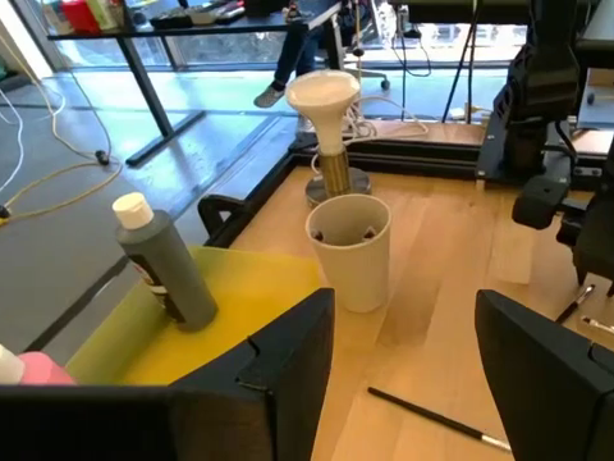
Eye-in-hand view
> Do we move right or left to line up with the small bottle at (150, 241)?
left
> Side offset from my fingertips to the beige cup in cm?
2.8 centimeters to the left
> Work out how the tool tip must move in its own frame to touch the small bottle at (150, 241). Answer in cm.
20.6 centimeters to the left; 7.7 centimeters down; 25.1 centimeters forward
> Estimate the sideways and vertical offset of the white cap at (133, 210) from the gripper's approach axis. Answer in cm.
21.5 centimeters to the left; 4.8 centimeters down
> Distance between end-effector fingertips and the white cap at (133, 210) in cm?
approximately 33.3 centimeters
